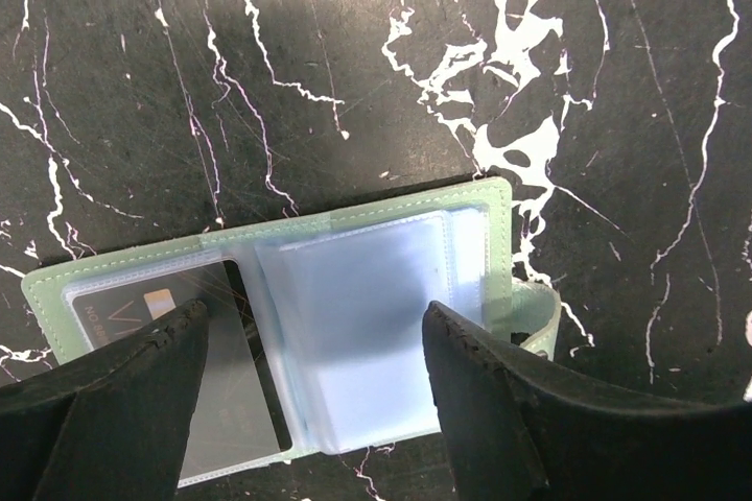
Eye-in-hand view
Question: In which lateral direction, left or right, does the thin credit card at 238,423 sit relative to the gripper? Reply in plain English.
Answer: I'd say left.

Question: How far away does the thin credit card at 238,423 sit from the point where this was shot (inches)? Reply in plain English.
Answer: Depth: 6.7 inches.

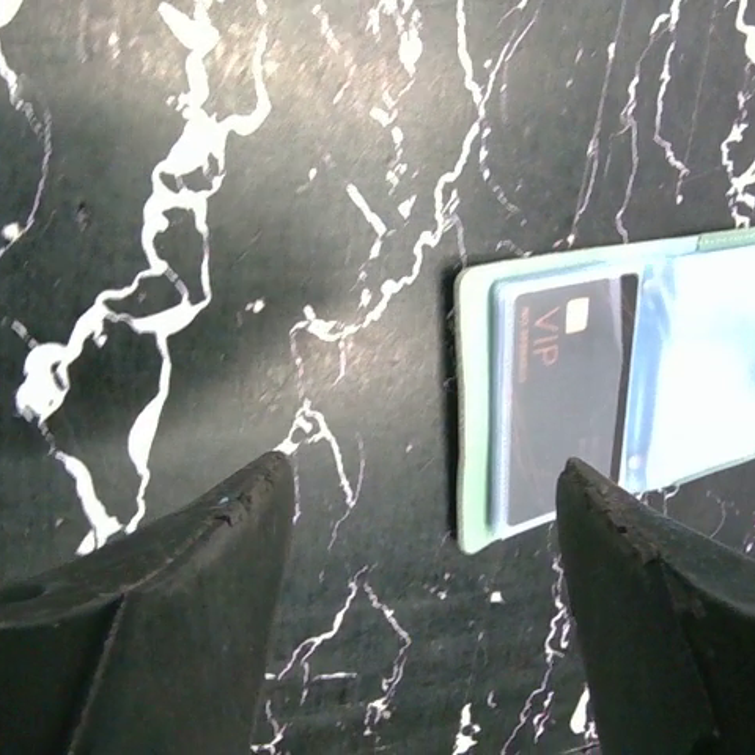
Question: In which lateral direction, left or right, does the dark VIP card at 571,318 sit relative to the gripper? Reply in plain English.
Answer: I'd say right.

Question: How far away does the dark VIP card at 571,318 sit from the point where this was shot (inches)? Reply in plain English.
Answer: Depth: 9.0 inches.

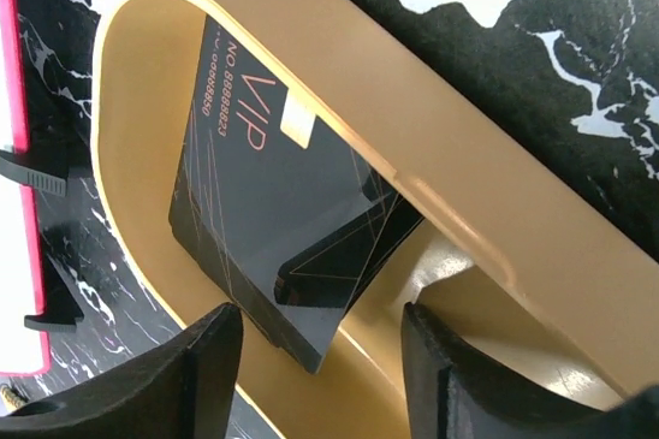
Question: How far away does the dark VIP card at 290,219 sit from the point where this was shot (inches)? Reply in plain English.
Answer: Depth: 5.2 inches.

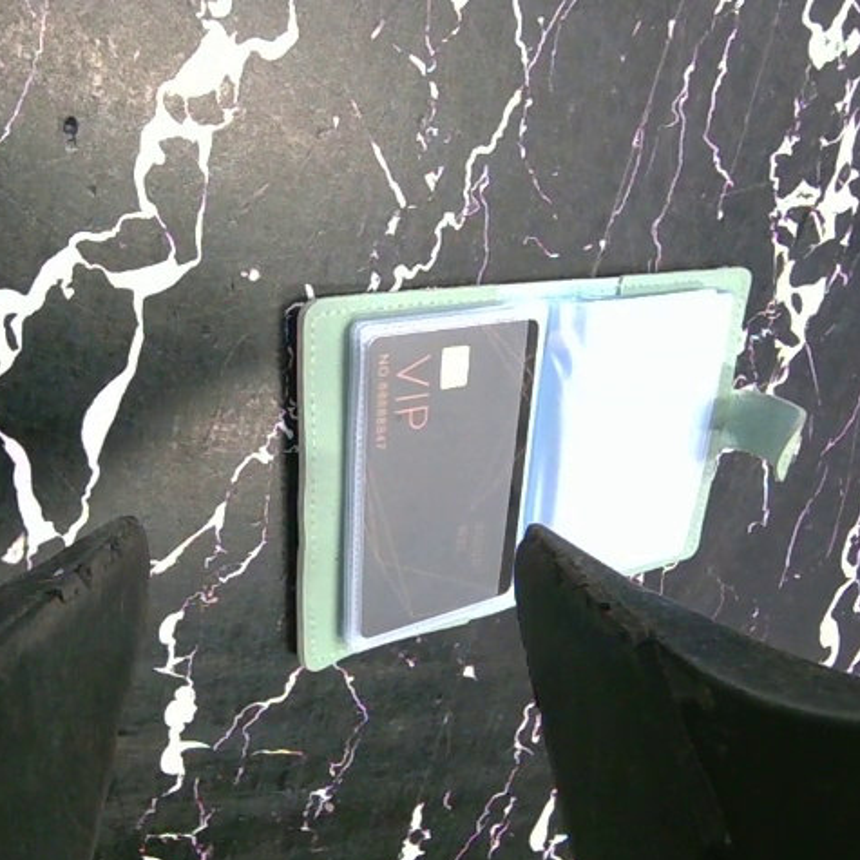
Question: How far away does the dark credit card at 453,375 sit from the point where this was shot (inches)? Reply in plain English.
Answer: Depth: 8.0 inches.

